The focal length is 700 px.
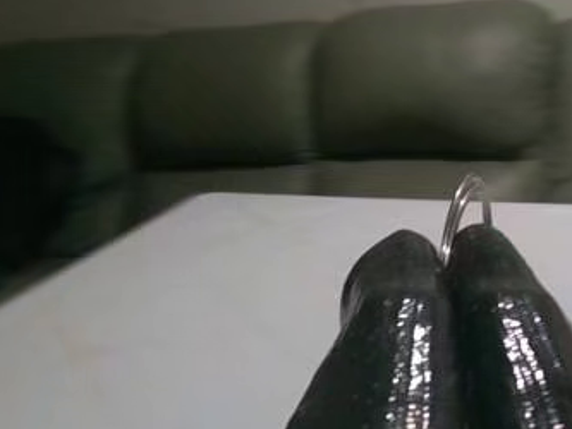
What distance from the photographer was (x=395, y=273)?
80 mm

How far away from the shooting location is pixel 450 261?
92 millimetres

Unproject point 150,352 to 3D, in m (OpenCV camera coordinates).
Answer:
(-0.086, 0.089, 0.469)

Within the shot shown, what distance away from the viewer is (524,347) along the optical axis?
0.215ft

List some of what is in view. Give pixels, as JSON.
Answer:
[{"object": "thin silver key ring", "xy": [466, 205]}]

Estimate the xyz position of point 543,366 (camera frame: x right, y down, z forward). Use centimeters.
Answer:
(2.4, 1.4, 6.4)

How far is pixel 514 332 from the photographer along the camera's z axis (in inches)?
2.65

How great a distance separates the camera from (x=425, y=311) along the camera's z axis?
0.072m

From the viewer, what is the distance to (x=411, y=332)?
69 mm

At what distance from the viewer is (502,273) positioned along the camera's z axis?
0.077m

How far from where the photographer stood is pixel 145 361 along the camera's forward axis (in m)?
0.459
